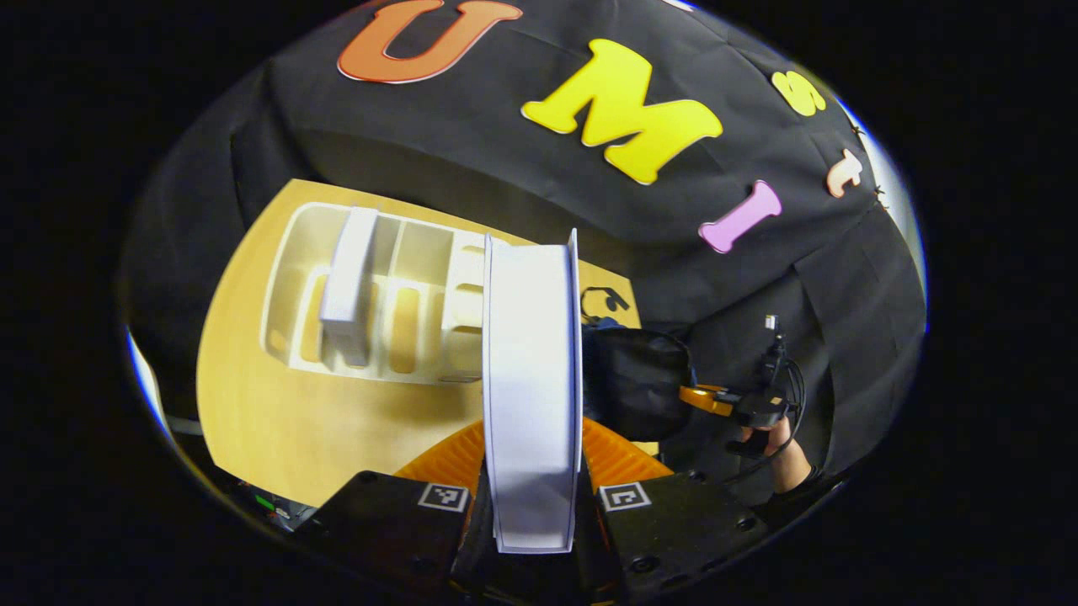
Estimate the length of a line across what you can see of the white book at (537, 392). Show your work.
Physical span: about 4.1 cm
Opposite edges: (483, 394), (582, 392)
Span in the image = sqrt((582 - 483)^2 + (394 - 392)^2) = 99 px
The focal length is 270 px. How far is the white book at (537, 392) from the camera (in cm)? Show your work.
Depth = focal length * physical span / span in the image = 270 * 4.1 / 99 = 11.2 cm
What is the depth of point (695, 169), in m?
0.460
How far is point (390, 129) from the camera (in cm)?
34.7
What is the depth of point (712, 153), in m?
0.408
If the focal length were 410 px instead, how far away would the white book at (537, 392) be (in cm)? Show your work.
Depth = focal length * physical span / span in the image = 410 * 4.1 / 99 = 17.0 cm
